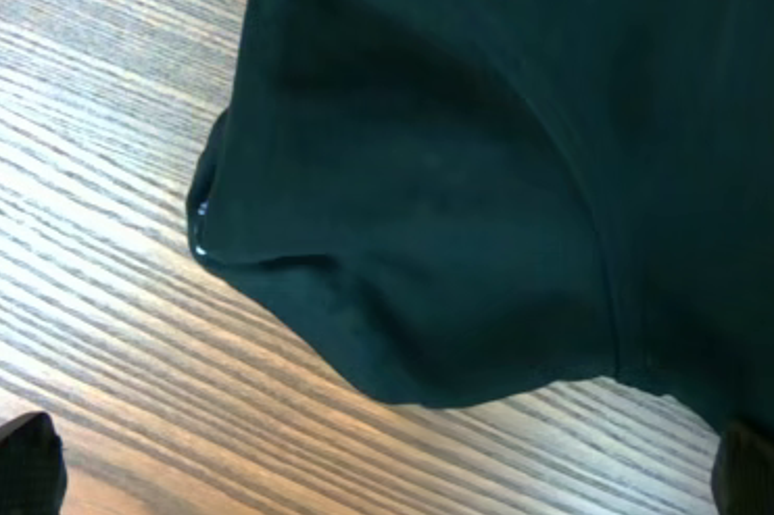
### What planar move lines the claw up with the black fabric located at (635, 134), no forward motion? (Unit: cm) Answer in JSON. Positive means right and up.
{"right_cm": 7.2, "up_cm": 0.3}

